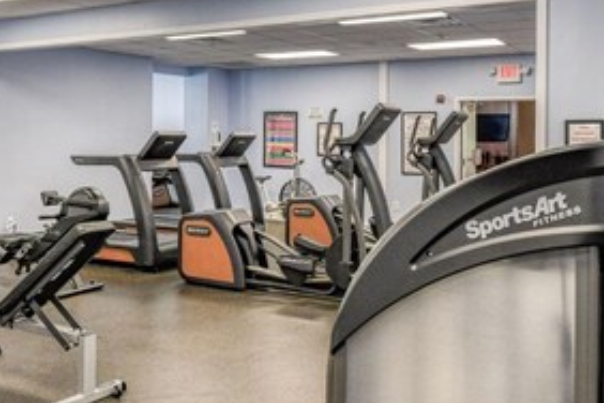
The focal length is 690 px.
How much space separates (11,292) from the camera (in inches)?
154

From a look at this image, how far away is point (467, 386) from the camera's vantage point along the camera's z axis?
1.35m

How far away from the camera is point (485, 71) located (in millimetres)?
9946

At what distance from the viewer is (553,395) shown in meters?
1.27

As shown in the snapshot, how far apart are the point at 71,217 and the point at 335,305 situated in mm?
2559

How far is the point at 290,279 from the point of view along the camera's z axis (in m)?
6.21

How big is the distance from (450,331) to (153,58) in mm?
9589

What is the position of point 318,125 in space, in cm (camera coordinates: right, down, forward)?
(27, -127, 1126)

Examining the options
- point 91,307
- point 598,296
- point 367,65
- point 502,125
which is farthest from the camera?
point 367,65

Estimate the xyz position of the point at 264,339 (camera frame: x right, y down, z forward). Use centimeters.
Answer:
(-26, 94, 488)

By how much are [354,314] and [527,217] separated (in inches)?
16.2

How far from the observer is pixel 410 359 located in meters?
1.40

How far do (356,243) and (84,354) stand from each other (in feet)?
9.19

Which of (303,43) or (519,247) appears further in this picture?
(303,43)

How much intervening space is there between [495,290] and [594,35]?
3571mm

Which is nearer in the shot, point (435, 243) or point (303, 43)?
point (435, 243)

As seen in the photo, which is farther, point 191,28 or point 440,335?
point 191,28

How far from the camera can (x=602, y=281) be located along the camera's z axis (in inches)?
47.7

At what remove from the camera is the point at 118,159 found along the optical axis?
6.57 metres

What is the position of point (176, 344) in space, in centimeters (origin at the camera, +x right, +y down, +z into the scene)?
(-84, 94, 474)

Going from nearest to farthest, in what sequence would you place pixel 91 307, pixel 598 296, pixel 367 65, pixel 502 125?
1. pixel 598 296
2. pixel 91 307
3. pixel 502 125
4. pixel 367 65

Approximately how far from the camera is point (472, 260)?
50.7 inches

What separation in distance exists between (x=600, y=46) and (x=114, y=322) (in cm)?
391
